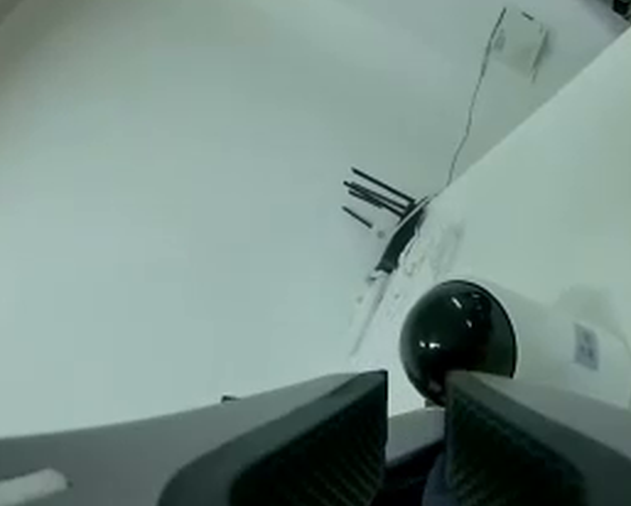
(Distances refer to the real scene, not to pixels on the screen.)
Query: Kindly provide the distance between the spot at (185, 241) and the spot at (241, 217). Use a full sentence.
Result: The Euclidean distance from the spot at (185, 241) to the spot at (241, 217) measures 18.7 centimetres.
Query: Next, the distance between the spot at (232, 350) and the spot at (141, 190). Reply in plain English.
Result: Straight-line distance, the spot at (232, 350) to the spot at (141, 190): 56.9 centimetres.
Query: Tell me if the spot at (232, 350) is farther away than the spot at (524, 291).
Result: Yes.
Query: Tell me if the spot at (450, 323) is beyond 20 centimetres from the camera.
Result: No.
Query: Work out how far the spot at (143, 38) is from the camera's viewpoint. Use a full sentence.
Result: Relative to the camera, the spot at (143, 38) sits at a depth of 127.5 centimetres.
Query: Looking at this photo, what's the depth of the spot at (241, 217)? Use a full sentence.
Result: The spot at (241, 217) is at a depth of 117.9 centimetres.
